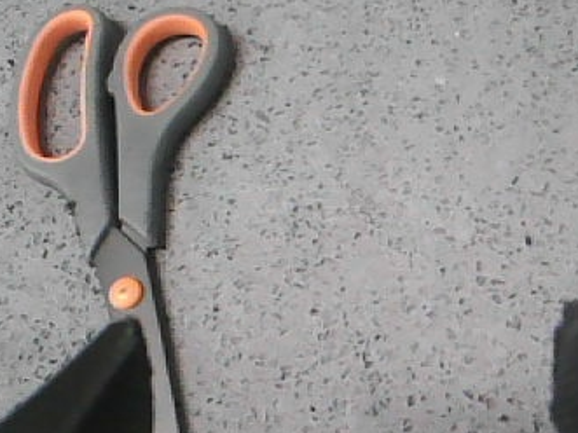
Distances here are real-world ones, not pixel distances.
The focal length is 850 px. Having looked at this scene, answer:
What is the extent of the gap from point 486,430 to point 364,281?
56 mm

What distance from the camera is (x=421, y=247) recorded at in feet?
0.854

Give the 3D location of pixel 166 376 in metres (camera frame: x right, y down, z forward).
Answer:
(-0.035, 0.046, 0.256)

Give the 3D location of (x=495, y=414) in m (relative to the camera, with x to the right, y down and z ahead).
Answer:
(0.056, 0.053, 0.233)

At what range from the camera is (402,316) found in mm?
252

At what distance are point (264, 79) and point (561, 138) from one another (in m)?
0.106

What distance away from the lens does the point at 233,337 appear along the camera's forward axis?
26.1 centimetres

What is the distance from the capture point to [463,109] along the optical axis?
0.280 meters

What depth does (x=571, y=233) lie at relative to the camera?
0.823 ft

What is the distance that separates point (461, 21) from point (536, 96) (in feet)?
0.139

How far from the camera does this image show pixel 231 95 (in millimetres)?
305

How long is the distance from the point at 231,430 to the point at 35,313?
77 millimetres

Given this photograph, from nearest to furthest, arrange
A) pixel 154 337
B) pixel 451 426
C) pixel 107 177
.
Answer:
pixel 451 426 → pixel 154 337 → pixel 107 177

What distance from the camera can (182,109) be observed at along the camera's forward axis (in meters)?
0.294

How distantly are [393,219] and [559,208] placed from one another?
2.00 inches

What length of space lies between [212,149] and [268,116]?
0.022 m

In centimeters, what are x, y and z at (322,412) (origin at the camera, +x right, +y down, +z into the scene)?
(1.0, 5.4, 24.5)

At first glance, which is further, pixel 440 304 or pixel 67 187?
pixel 67 187

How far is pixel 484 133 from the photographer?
27.4cm

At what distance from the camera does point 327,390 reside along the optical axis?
0.811 ft

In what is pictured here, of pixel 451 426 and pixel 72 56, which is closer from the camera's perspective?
pixel 451 426

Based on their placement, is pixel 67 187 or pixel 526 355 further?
pixel 67 187

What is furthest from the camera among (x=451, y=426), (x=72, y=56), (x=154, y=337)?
(x=72, y=56)
